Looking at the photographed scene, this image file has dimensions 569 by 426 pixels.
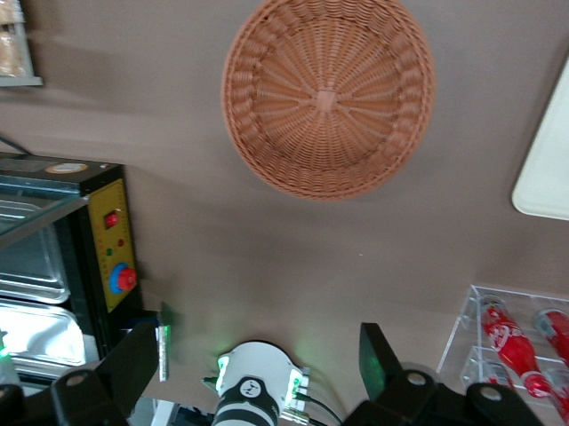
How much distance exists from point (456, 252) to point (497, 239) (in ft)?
0.22

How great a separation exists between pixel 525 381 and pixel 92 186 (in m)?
0.70

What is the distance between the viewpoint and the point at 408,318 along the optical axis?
0.67 meters

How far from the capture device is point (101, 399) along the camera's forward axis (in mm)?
95

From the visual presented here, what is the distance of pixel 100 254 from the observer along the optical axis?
1.902 ft

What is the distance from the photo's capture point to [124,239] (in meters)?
0.65

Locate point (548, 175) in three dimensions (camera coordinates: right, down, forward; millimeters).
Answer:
(398, -65, 520)

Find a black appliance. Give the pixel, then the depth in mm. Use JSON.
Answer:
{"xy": [63, 257], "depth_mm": 563}

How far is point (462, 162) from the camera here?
0.54 m

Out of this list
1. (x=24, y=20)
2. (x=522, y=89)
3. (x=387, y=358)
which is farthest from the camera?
(x=24, y=20)

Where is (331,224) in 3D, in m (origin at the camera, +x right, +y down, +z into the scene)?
(0.078, 0.013, 0.611)

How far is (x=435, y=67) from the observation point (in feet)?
1.60

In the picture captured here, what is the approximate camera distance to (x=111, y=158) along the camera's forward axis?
622 millimetres

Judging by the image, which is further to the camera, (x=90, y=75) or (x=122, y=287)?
(x=122, y=287)

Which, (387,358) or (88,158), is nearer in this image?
(387,358)

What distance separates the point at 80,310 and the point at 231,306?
0.28 meters

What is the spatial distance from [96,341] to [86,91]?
444mm

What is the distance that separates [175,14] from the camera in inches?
20.11
